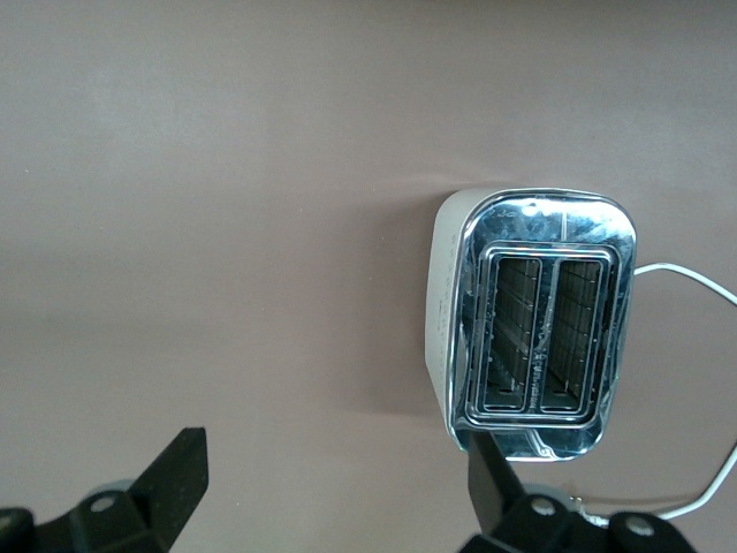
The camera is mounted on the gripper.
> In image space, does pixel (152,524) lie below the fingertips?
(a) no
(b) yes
b
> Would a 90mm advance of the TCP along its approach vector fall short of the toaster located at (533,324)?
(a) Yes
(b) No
a
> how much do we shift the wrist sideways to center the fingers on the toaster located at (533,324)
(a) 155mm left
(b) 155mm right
b
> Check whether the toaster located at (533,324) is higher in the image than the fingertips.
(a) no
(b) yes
b
